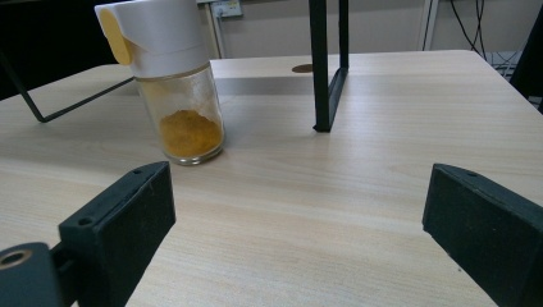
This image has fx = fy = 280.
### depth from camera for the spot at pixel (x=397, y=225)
About 19.8 centimetres.

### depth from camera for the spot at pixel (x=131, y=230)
About 6.8 centimetres.

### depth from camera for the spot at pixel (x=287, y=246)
About 19.3 centimetres.

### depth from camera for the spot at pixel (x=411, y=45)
About 137.3 centimetres.

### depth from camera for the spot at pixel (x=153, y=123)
About 28.6 centimetres.

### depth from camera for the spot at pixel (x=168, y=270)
About 18.6 centimetres.

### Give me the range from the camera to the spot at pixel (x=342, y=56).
About 48.4 centimetres.

